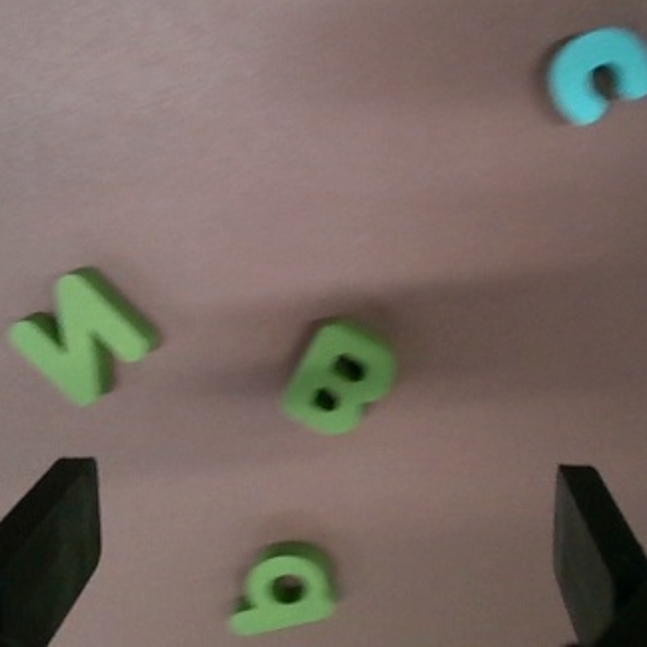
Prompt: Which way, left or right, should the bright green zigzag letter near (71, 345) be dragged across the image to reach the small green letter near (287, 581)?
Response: right

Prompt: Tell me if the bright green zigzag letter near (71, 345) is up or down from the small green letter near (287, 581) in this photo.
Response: up

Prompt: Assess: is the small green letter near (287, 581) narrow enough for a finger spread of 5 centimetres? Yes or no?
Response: yes

